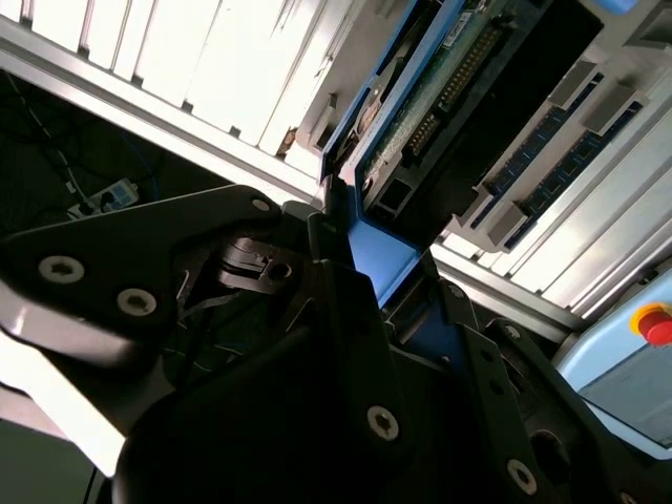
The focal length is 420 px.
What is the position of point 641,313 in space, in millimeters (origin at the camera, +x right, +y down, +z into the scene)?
(273, 57, 366)

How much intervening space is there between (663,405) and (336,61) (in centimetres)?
47.6

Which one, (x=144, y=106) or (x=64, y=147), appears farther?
(x=64, y=147)

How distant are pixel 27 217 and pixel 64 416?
1.504 m

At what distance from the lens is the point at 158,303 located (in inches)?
2.79

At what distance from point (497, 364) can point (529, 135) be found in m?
0.274

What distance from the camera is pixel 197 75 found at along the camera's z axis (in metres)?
0.304

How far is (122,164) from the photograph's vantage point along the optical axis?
1.191 meters

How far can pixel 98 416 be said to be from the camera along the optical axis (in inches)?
2.46

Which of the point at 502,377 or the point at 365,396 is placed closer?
the point at 365,396

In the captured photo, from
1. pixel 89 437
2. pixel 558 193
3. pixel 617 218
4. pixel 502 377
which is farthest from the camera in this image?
pixel 617 218

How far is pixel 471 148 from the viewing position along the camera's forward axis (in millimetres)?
117

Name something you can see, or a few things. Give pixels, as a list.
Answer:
- disk (420, 95)

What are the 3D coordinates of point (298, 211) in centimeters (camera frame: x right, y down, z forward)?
(-1.1, -1.2, 12.6)

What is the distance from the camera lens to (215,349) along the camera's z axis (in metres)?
1.473

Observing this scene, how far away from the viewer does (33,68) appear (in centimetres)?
30.0

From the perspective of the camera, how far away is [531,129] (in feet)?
1.032

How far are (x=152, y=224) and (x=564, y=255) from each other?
0.385 m
